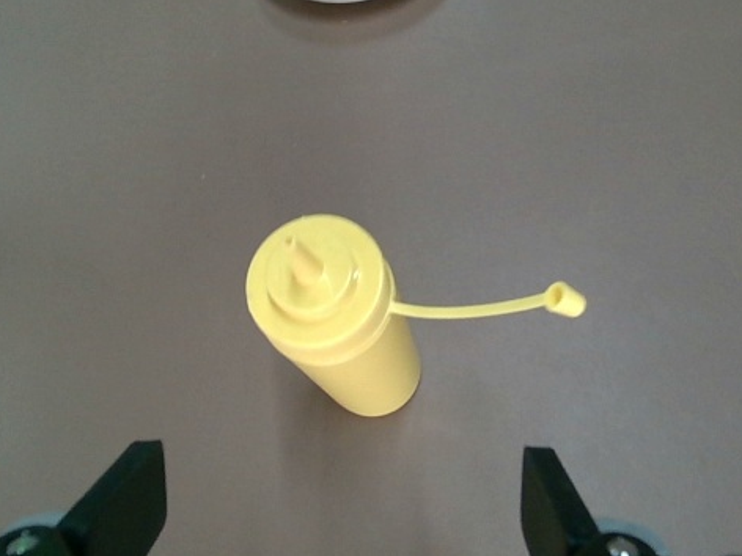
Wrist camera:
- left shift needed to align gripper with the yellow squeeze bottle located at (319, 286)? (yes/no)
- Yes.
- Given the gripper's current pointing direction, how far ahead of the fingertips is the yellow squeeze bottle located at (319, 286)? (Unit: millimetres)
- About 83 mm, forward only.
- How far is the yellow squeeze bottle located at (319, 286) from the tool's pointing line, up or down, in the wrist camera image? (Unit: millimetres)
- Roughly 31 mm up.
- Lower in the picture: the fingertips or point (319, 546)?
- In the picture, point (319, 546) appears lower than the fingertips.
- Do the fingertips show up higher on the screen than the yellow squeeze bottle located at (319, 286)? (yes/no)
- No.
